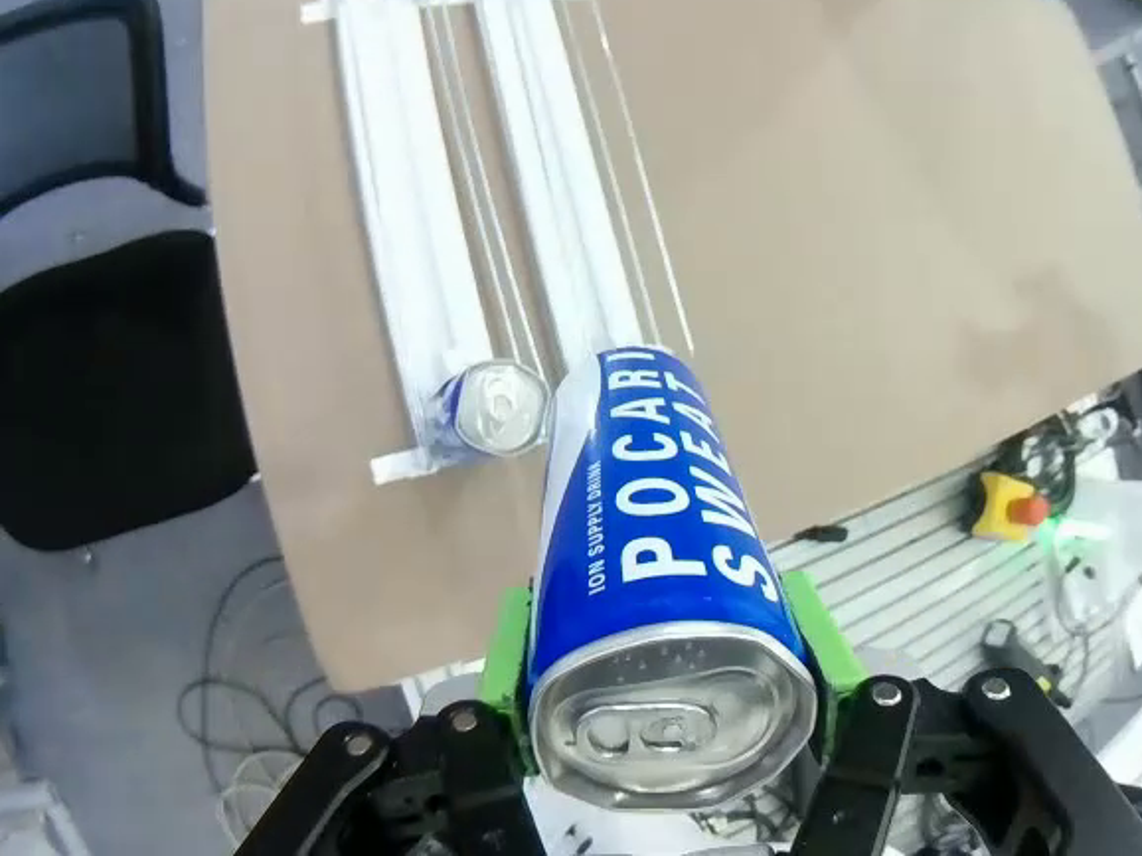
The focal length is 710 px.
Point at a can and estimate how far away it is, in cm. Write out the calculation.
Pixel: (485, 412)
Edges: (479, 362), (492, 456)
Size in pixels = √((492 - 479)² + (456 - 362)²) = 95 px
True size ≈ 4.9 cm
Depth = focal length × true size / size in pixels = 710 × 4.9 / 95 = 36.6 cm
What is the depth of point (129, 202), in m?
1.181
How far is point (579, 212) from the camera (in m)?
0.534
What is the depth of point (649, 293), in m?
0.558
